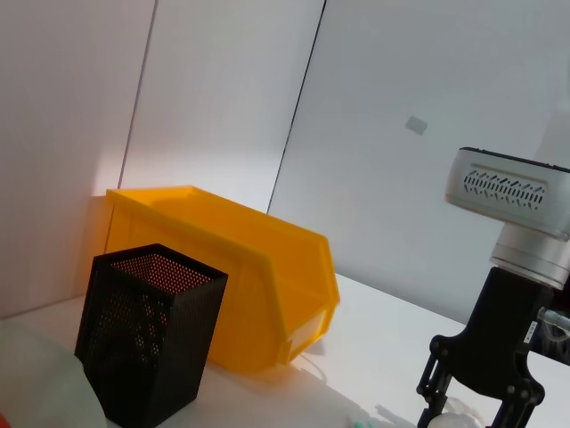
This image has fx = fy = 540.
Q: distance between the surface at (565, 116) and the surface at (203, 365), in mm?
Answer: ~628 mm
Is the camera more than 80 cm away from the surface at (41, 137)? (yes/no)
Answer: no
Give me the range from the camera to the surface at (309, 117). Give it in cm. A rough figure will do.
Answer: ~90 cm
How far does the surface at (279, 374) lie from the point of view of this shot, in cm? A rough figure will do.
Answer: ~51 cm
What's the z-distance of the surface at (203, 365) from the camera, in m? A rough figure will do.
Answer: ~0.43 m
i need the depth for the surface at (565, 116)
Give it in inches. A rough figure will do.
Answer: ~30 in
